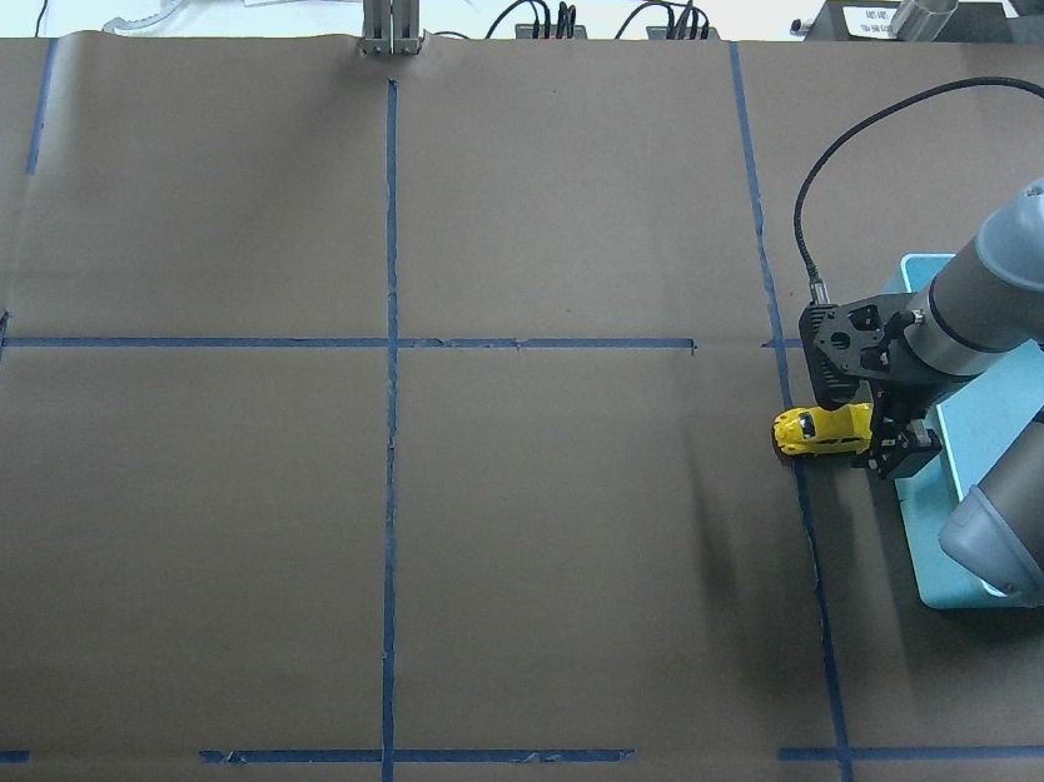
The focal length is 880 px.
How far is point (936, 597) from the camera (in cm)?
78.4
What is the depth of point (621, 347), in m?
0.90
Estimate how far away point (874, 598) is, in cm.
81.0
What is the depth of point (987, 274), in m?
0.56
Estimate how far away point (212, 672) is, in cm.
78.3
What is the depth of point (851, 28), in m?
1.08
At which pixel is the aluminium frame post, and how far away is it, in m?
(391, 26), 0.992 m
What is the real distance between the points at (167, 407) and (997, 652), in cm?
80.9
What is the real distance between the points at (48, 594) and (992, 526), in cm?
75.0
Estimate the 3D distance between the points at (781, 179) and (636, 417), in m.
0.34
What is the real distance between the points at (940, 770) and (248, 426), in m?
0.70
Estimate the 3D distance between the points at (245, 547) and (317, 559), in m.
0.07
